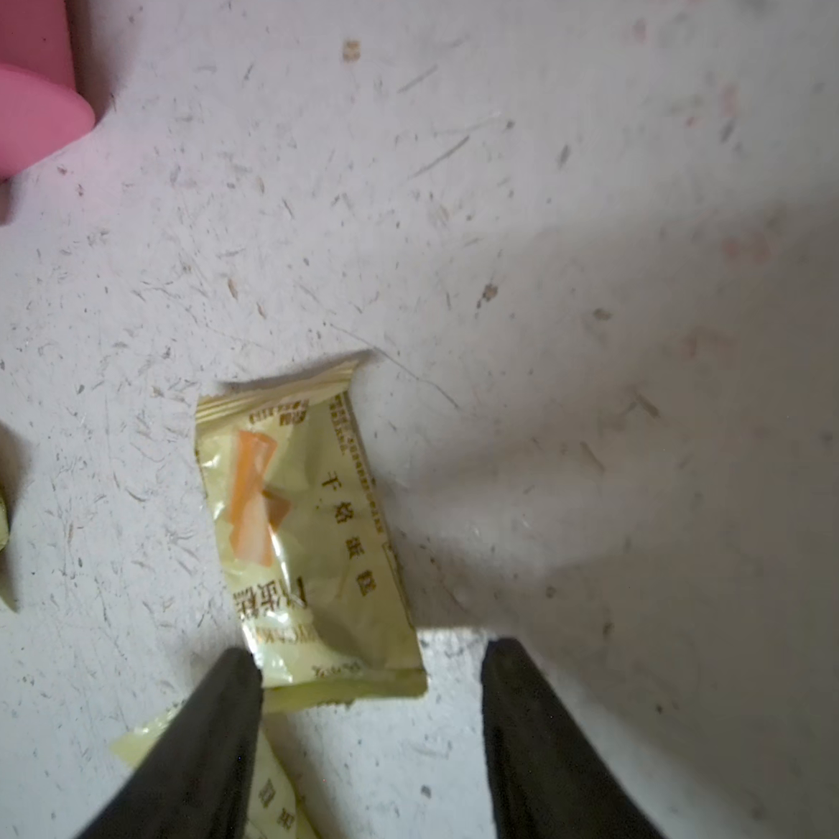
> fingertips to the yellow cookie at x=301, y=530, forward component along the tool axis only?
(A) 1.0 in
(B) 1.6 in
A
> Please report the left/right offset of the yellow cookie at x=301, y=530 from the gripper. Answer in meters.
left 0.014 m
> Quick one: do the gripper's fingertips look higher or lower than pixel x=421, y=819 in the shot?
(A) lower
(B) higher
B
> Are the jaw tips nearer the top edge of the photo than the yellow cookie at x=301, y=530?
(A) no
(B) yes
A
